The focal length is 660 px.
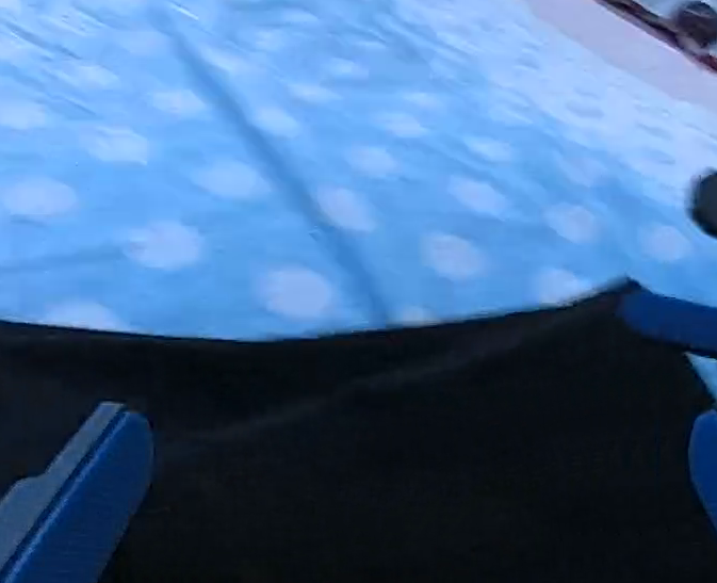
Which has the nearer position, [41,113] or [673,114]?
[41,113]

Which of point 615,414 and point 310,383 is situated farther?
point 615,414

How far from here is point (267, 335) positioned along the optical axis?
0.794ft

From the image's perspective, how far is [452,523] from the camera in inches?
7.93

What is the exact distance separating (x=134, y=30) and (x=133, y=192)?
166 millimetres

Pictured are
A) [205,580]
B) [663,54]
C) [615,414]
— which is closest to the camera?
[205,580]

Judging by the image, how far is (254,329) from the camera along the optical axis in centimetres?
24.2

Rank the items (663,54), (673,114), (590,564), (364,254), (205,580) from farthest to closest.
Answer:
(663,54) → (673,114) → (364,254) → (590,564) → (205,580)

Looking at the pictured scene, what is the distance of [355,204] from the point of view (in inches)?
12.26

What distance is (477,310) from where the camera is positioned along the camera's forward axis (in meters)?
0.284

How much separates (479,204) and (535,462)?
16.2 cm

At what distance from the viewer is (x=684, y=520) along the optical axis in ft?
0.740

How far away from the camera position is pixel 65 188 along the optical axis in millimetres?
265

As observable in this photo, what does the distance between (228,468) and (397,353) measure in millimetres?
76

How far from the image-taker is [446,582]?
0.187m

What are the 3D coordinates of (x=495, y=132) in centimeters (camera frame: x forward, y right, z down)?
(41.5, 9.0, -10.4)

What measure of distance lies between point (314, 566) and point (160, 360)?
81mm

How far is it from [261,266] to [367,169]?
98mm

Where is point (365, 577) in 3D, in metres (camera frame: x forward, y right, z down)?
(0.181, 0.001, 0.085)

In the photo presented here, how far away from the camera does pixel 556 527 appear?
21.1cm

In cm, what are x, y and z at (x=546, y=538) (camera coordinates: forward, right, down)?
(20.7, 6.2, 8.7)

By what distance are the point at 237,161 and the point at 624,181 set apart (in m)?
0.245
